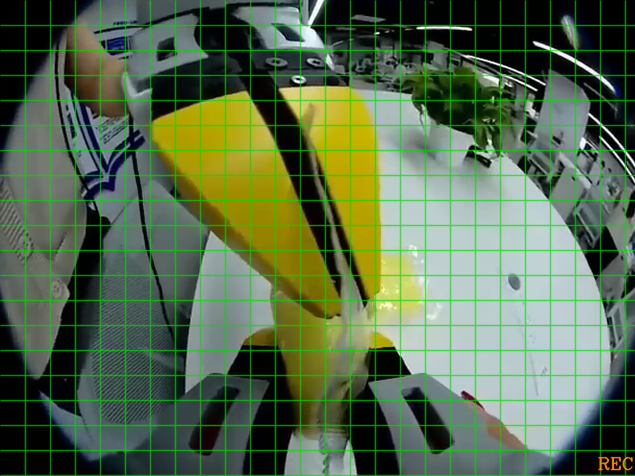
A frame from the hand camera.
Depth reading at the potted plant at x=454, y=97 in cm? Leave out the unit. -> 37
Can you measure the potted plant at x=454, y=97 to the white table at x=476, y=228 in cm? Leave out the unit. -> 34
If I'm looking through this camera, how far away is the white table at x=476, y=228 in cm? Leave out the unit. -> 38
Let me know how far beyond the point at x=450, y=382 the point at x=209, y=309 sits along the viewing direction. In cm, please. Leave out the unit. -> 9
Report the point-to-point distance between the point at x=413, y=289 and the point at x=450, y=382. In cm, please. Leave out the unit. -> 16
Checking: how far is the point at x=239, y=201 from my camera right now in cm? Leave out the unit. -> 4
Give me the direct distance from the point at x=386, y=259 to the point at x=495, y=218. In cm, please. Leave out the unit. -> 38
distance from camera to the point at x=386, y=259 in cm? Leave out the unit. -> 30
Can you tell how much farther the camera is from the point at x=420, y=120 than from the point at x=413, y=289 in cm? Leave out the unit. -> 58
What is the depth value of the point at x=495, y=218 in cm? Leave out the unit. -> 40
